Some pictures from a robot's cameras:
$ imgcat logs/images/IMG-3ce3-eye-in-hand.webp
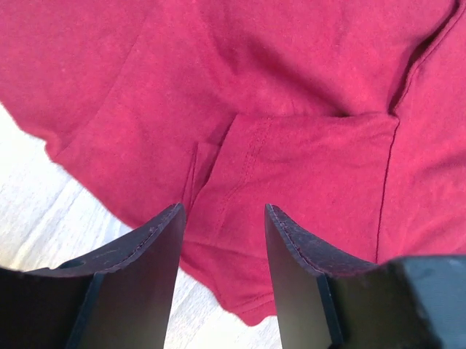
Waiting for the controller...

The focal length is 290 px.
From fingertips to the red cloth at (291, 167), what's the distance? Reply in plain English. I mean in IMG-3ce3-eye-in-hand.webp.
Straight-line range from the fingertips to the red cloth at (291, 167): 7.9 cm.
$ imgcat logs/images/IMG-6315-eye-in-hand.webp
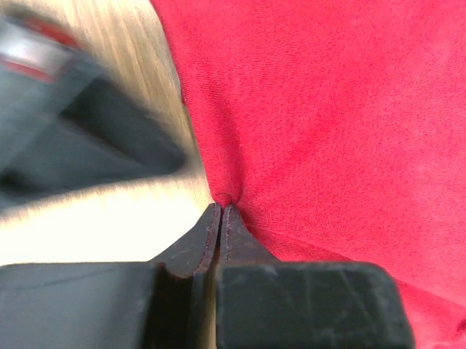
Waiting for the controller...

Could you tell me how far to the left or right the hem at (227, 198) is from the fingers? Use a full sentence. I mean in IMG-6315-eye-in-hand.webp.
Measured sideways from the fingers, the position of the hem at (227, 198) is 0.2 cm right.
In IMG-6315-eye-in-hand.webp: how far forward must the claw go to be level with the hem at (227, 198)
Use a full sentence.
Projected onto the approach axis, the distance from the fingertips to the hem at (227, 198) comes to 0.6 cm.
